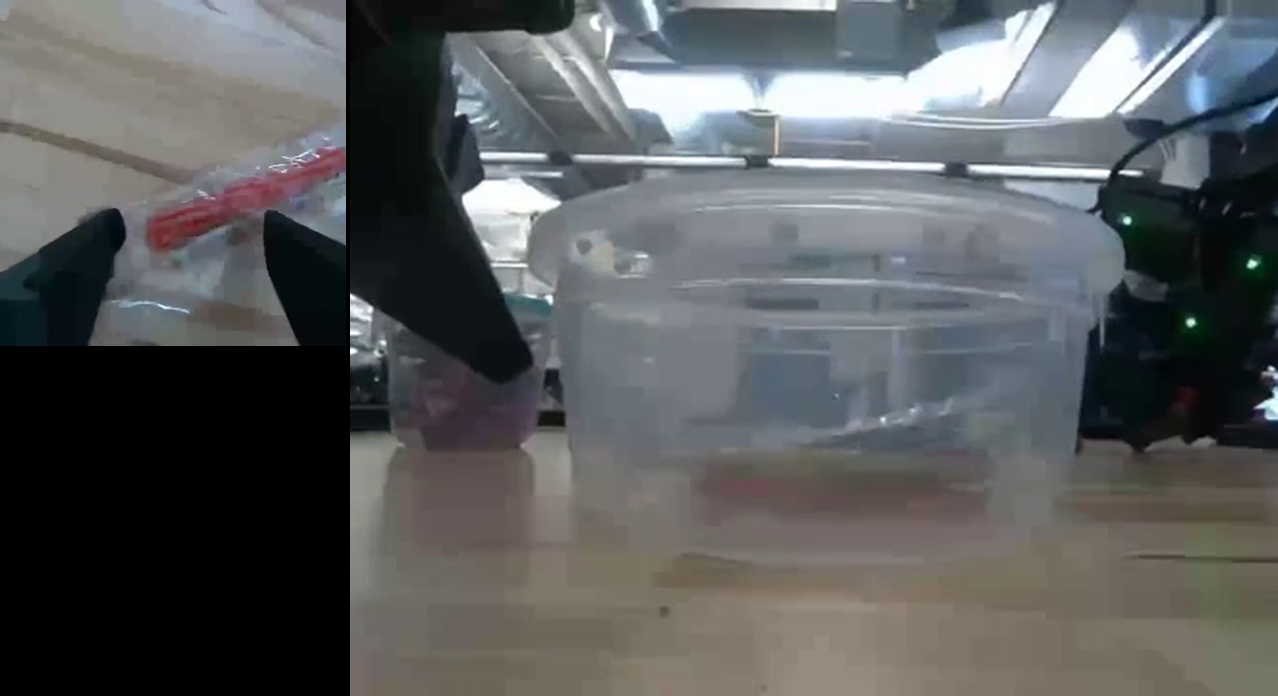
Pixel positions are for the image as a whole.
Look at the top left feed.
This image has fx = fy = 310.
From the camera's point of view, is point (x=73, y=318) more than 0.05 m away? True or false?
True
distance from camera to point (x=288, y=75)?
0.149 m
Depth estimate for point (x=275, y=78), please.
0.146 m
How far does point (x=83, y=71) lie from the point of view of this shot?
0.123 m
I want to know how far point (x=68, y=252) is from the camera.
0.072 m
